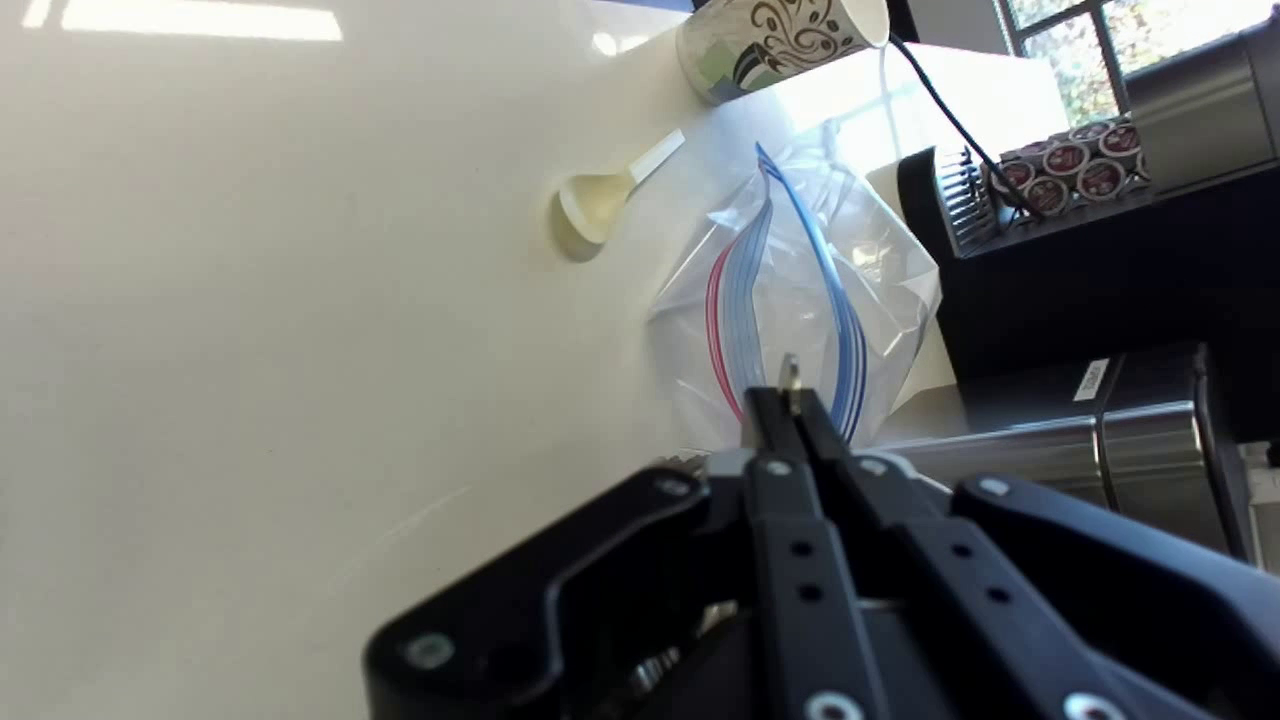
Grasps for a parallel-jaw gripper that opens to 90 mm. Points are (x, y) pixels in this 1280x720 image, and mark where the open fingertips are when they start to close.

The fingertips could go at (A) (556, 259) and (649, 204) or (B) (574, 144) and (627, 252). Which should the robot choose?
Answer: B

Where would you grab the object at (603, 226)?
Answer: [[569, 156], [620, 253]]

